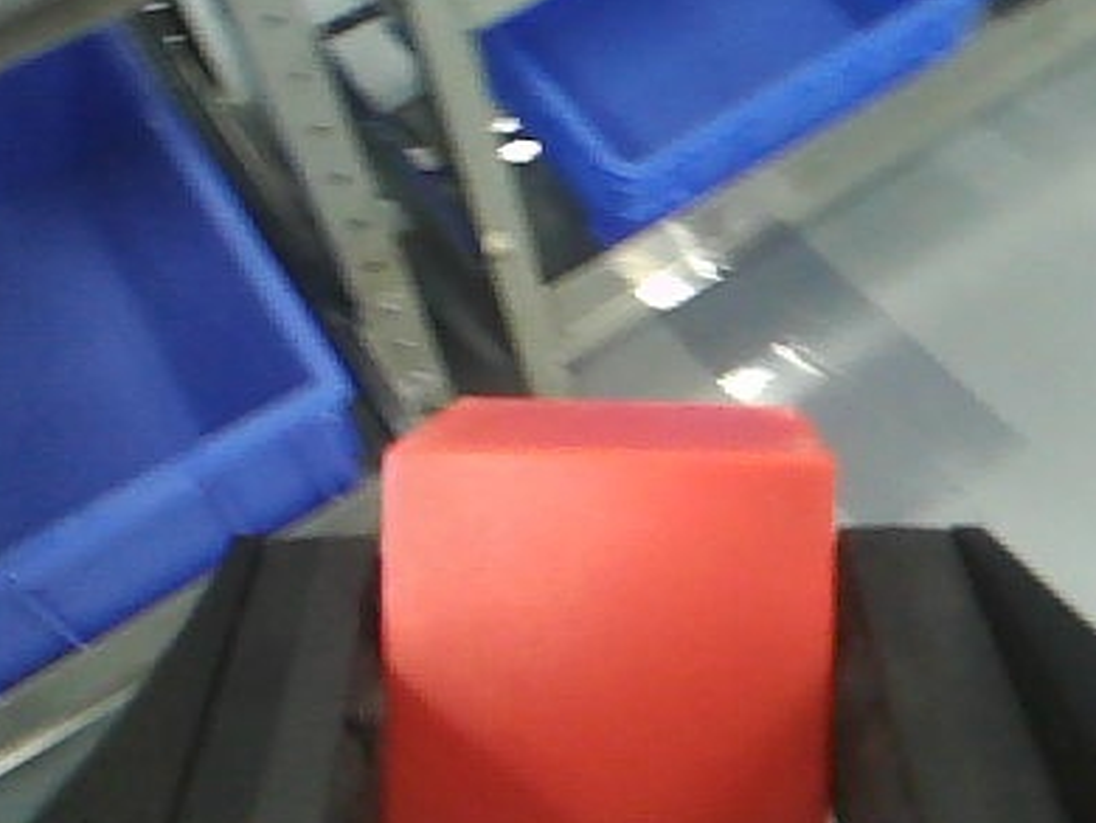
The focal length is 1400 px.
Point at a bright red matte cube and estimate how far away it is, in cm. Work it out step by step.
Location: (605, 664)
Edge pixels: (381, 647), (833, 655)
Size in the image = √((833 - 381)² + (655 - 647)²) = 452 px
Real size ≈ 3.4 cm
Depth = focal length · real size / size in the image = 1400 · 3.4 / 452 = 10.5 cm
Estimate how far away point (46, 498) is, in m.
1.09
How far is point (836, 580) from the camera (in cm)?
10.9
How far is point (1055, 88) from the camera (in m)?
1.45
